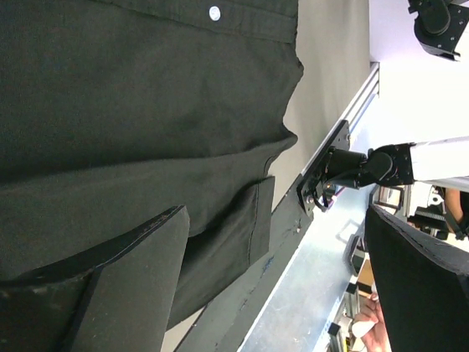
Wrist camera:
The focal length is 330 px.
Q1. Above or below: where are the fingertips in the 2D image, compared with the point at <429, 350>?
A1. Above.

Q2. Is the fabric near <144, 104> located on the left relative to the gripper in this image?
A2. Yes.

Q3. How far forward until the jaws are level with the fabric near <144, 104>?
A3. Roughly 113 millimetres.

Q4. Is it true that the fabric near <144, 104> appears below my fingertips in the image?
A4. No.

